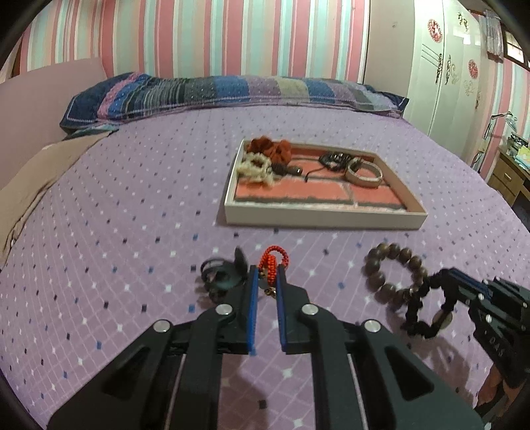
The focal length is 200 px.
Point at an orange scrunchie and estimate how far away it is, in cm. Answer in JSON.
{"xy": [278, 151], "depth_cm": 39.3}
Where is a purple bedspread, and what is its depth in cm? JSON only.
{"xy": [103, 260], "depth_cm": 20.7}
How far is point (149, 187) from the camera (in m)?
0.352
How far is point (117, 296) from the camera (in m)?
0.173
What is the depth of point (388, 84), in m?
1.150
